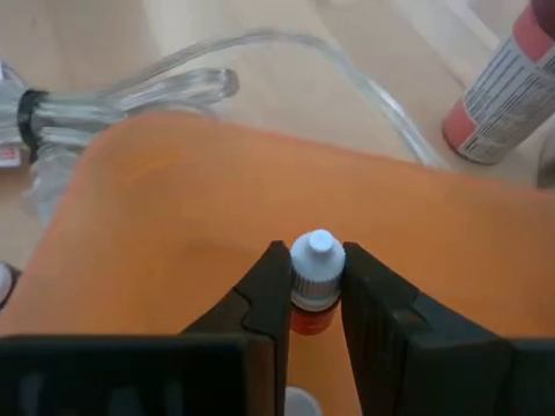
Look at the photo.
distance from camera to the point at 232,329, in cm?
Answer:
about 6.2 centimetres
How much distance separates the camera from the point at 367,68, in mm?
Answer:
about 205 millimetres
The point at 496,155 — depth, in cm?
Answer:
about 17.5 centimetres
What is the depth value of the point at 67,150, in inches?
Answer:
about 5.8 inches
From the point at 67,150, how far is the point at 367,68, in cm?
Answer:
about 15.4 centimetres
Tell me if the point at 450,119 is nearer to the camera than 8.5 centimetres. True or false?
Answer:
false
